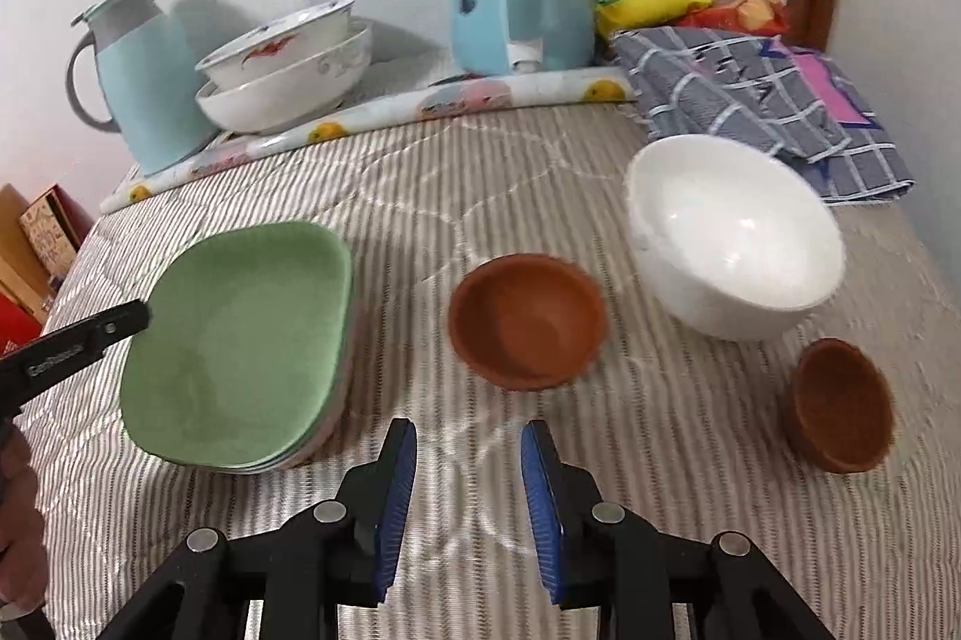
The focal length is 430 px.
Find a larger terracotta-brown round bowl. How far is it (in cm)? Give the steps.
Position in the image: (528, 320)
Endpoints: (448, 322), (607, 322)
Size in the image = 607 − 448 = 159 px
Physical size ≈ 7.2 cm
Depth = focal length × physical size / size in the image = 430 × 7.2 / 159 = 19.5 cm
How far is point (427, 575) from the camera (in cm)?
15.8
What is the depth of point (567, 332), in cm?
20.2
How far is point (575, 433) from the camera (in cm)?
18.4
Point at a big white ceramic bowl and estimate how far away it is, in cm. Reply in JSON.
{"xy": [734, 244], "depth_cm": 20.9}
